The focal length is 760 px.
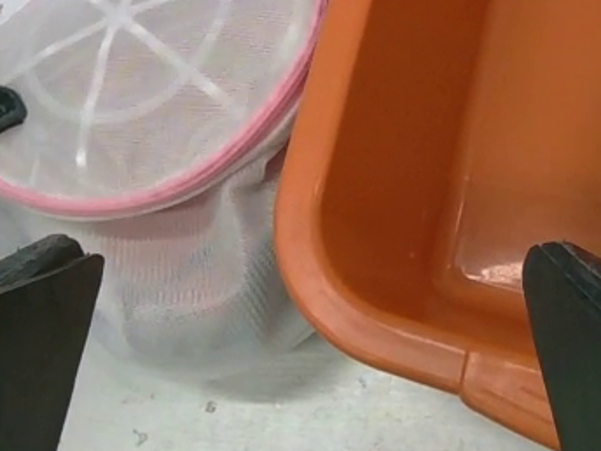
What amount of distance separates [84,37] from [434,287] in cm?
17.4

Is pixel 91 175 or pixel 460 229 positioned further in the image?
pixel 460 229

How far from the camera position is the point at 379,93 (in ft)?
0.868

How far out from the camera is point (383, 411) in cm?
32.5

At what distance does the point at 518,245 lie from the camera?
317 mm

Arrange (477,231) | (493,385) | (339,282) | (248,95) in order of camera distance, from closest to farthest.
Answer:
(493,385)
(339,282)
(248,95)
(477,231)

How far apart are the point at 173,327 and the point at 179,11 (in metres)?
0.119

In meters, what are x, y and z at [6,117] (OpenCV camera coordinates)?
(-0.115, -0.042, 0.295)

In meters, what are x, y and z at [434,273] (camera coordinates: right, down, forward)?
(0.056, 0.020, 0.320)

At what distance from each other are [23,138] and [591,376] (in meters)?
0.240

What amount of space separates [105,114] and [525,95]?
18.0 centimetres

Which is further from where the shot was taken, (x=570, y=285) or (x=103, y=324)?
(x=103, y=324)

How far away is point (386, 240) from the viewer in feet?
0.930

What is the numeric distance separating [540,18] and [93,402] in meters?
0.277

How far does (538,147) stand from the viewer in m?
0.323

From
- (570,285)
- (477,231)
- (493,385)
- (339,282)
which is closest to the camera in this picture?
(570,285)

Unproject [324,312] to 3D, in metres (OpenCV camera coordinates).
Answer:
(0.007, 0.026, 0.231)

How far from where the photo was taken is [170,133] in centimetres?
27.0

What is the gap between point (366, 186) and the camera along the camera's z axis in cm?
26.4

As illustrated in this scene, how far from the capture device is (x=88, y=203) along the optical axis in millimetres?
275

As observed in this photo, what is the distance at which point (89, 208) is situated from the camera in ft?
0.901

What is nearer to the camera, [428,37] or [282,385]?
[428,37]

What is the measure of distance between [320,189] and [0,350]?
0.143 metres
